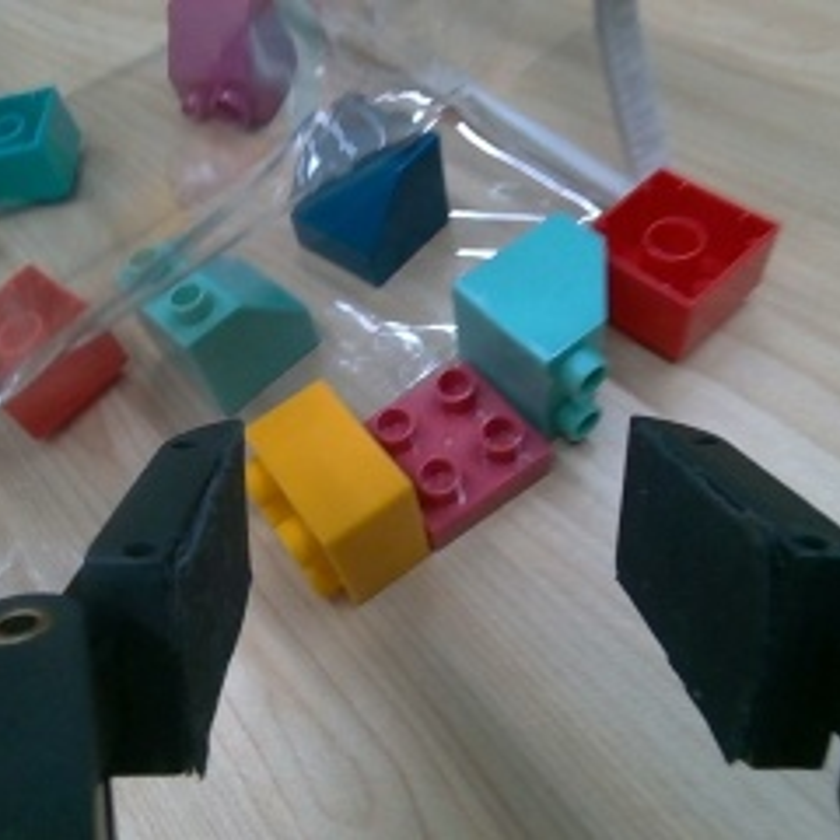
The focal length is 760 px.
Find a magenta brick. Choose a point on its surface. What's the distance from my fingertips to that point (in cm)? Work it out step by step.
Where the fingertips would meet: pixel (429, 465), depth ≈ 11.2 cm
Magenta brick: pixel (470, 456), depth ≈ 16.2 cm
Ahead = object depth - fingertip depth = 16.2 - 11.2 = 5.0 cm
Right of the fingertips ≈ 1.3 cm
Down from the fingertips ≈ 0.1 cm
Distance = √(ahead² + right² + down²) = √(5.0² + 1.3² + 0.1²) = 5.2 cm
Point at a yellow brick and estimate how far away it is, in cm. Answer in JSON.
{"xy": [330, 491], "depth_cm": 13.8}
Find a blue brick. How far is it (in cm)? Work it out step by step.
Position in the image: (533, 295)
Edges: (530, 232), (530, 421)
Apparent size = 421 - 232 = 189 px
Physical size ≈ 4.0 cm
Distance = focal length × physical size / apparent size = 760 × 4.0 / 189 = 16.1 cm
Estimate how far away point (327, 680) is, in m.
0.151
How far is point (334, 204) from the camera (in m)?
0.196
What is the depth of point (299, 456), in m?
0.143
